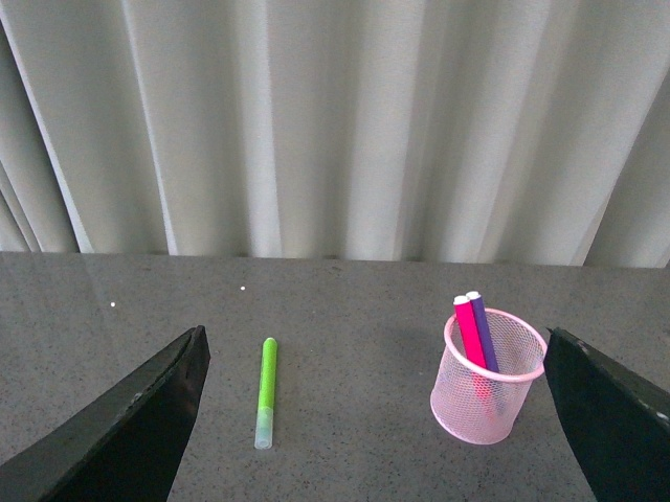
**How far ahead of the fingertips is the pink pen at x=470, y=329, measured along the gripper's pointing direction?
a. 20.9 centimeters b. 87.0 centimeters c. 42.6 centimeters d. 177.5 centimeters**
a

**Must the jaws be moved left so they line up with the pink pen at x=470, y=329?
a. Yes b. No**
b

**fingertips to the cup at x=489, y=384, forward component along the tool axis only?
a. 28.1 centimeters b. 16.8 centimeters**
b

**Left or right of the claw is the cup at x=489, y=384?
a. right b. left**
a

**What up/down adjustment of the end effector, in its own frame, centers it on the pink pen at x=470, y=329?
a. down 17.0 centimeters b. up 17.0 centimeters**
a

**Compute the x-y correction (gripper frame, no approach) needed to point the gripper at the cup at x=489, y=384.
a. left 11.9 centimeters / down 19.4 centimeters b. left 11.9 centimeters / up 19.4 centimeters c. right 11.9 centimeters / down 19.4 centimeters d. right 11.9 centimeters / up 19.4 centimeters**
c

